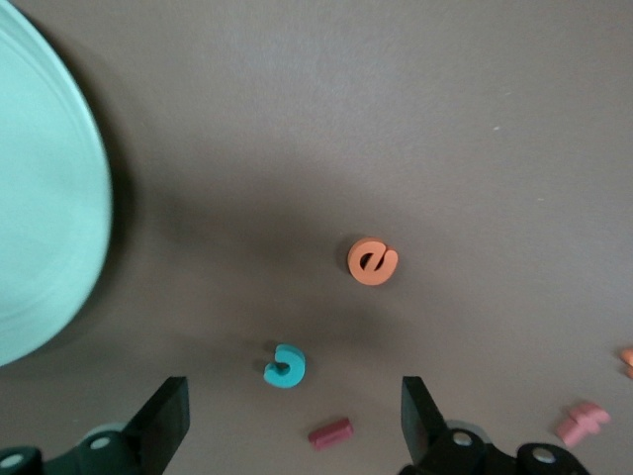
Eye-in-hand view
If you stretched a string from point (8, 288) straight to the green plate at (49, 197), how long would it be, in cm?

5.6 centimeters

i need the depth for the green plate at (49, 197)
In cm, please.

19.1 centimeters

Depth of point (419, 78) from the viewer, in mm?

192 millimeters

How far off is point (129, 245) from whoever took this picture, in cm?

20.5 centimeters

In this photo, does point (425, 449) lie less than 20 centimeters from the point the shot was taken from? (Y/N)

Y

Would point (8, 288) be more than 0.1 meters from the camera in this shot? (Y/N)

Y

